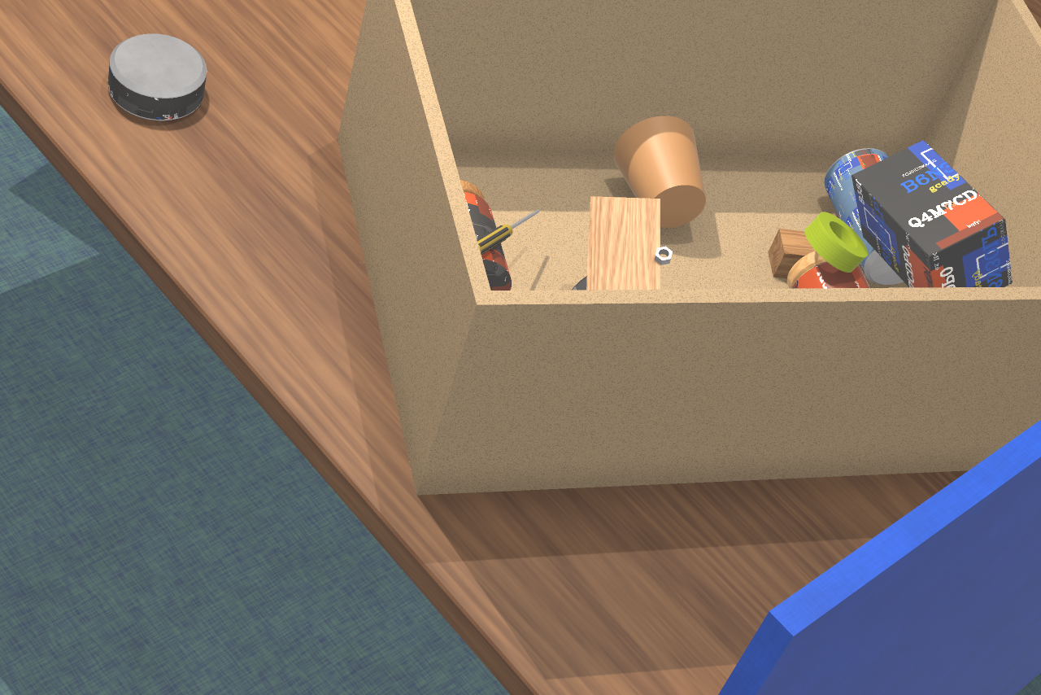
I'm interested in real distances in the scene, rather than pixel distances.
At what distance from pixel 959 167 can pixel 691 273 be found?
306mm

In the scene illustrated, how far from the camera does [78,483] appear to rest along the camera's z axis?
216.0cm

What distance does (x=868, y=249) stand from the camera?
161.1cm

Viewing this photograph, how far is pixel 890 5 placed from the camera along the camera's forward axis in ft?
5.299

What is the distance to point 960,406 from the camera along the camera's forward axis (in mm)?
1437

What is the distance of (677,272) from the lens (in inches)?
62.73

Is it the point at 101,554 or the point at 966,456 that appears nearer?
the point at 966,456

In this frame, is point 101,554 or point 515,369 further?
point 101,554

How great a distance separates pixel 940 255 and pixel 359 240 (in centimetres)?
49.1

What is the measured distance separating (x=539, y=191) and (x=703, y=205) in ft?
0.494

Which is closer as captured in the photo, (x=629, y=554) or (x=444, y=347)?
(x=444, y=347)

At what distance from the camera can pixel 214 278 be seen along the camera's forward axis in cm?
146.3

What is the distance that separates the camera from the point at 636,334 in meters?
1.269

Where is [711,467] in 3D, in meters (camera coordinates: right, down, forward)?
(0.154, 0.097, 1.426)

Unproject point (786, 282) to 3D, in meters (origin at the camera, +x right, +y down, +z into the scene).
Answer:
(0.243, -0.059, 1.618)

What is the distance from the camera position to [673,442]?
4.548ft

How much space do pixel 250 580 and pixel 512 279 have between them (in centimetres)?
74.9

